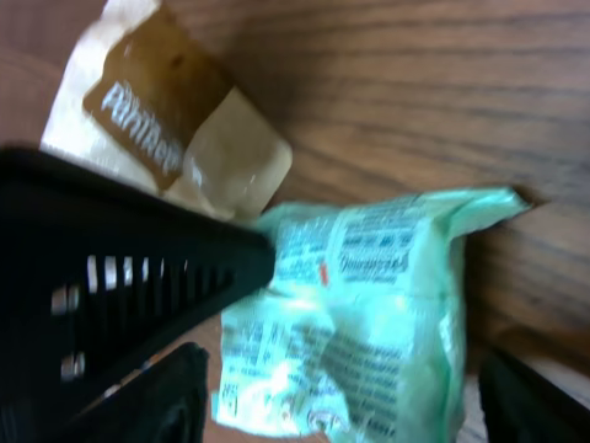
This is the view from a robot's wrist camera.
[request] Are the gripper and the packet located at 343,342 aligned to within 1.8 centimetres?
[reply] Yes.
